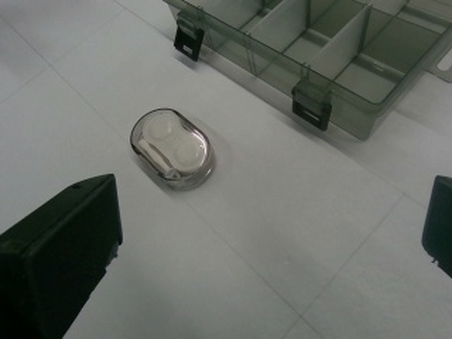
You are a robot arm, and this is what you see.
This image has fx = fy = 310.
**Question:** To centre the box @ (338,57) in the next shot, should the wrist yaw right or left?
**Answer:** right

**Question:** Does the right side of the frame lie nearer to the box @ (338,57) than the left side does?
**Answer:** yes

